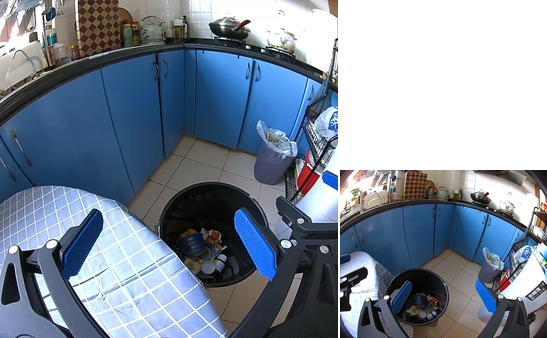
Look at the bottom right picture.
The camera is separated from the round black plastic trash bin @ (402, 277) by 286 mm.
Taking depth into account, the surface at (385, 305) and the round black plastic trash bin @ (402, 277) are 266 mm apart.
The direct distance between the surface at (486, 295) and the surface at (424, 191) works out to 1227 mm.
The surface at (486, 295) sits 70 mm from the camera.
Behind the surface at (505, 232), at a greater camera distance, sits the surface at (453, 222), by 367 mm.
